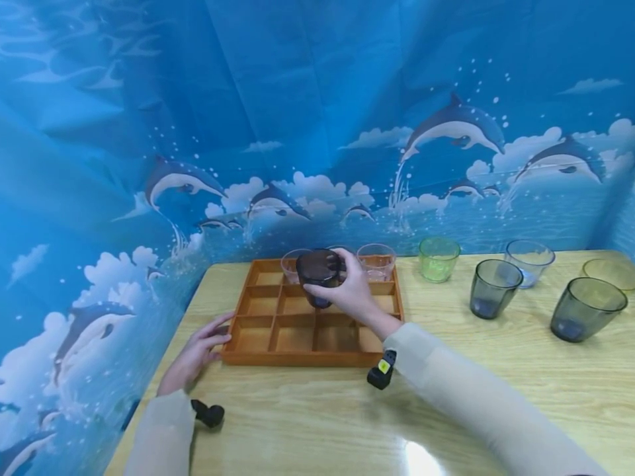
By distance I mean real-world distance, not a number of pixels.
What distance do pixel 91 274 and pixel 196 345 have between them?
0.717ft

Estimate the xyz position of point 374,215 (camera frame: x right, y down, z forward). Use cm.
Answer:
(12.9, -5.7, 71.3)

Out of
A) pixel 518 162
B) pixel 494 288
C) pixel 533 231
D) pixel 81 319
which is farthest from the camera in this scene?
pixel 533 231

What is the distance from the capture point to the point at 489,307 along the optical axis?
59.1cm

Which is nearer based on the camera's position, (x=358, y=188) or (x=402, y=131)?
(x=402, y=131)

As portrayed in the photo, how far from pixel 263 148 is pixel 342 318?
0.410 meters

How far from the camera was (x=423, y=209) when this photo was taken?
697mm

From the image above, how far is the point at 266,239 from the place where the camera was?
0.775 metres

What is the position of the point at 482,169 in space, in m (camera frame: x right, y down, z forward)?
(0.336, -0.154, 0.642)

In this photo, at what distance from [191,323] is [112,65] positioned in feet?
1.823

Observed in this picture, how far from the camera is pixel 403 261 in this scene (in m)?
0.774

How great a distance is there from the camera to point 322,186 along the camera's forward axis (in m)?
0.662

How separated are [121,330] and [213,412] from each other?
0.212 meters

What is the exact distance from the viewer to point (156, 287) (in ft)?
2.118

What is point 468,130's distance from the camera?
58.9cm

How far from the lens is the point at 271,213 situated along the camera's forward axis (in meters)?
0.725

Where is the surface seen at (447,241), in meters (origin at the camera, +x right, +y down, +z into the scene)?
(0.297, 0.007, 0.721)

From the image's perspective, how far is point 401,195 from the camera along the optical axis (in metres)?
0.669

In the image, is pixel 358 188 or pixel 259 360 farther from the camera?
pixel 358 188

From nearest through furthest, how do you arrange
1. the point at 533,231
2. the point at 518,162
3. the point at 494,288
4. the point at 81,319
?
the point at 81,319 < the point at 494,288 < the point at 518,162 < the point at 533,231

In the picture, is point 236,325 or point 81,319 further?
point 236,325

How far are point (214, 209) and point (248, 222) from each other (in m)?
0.084

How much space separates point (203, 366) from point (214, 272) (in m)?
0.289
